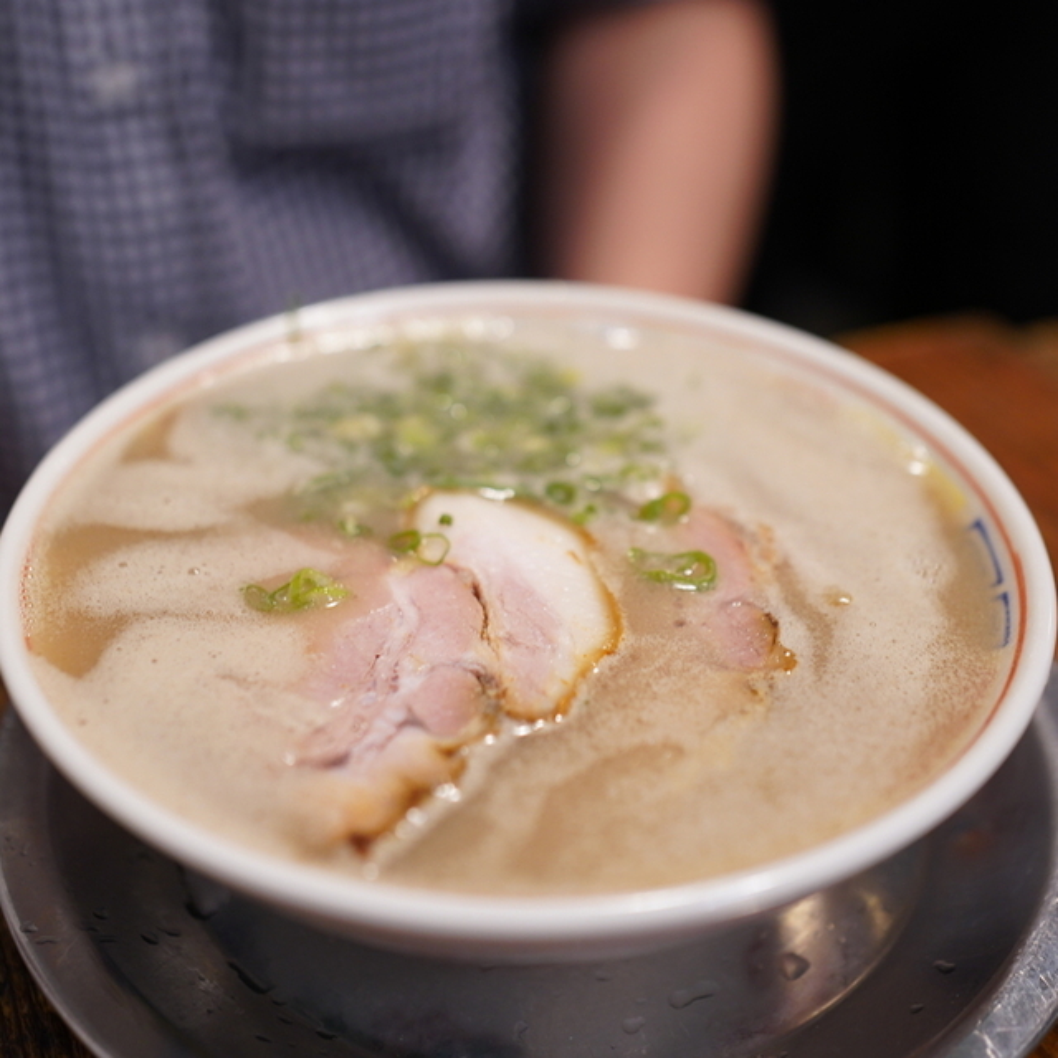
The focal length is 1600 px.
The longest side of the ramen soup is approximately 19 centimetres.
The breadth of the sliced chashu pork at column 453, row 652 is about 4 centimetres.
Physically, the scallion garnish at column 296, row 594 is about 2 centimetres in length.
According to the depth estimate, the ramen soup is 31 centimetres from the camera.
